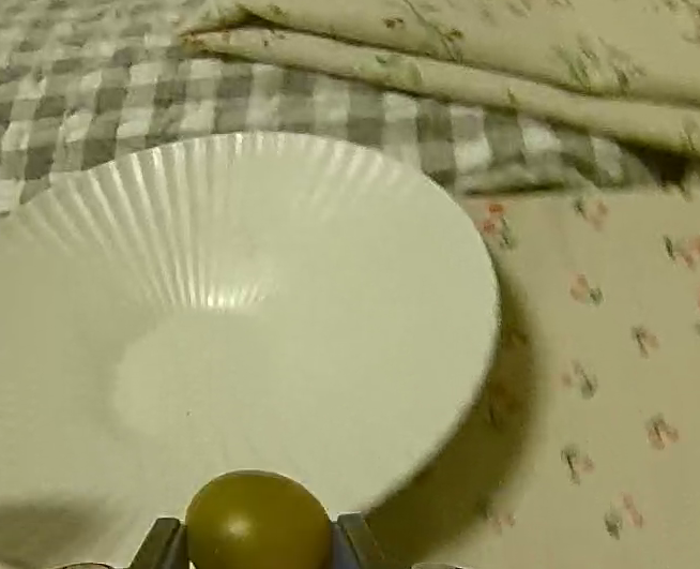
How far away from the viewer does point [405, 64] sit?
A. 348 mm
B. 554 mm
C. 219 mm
A
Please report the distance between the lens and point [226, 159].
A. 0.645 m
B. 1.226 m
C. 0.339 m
C
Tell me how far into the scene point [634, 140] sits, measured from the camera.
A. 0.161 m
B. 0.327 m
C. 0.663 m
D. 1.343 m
B
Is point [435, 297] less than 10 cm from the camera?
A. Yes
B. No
B
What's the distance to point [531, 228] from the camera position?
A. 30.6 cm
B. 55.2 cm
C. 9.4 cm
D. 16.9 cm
A
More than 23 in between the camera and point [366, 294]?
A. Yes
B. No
B
